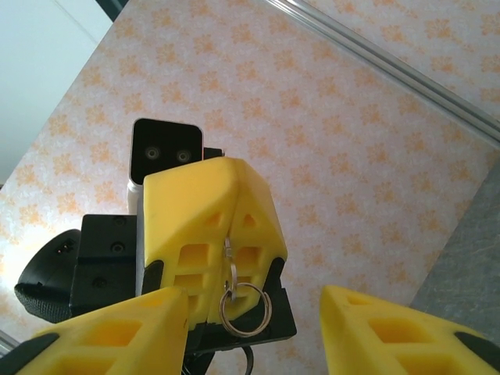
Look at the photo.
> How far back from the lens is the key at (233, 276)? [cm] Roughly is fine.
11 cm
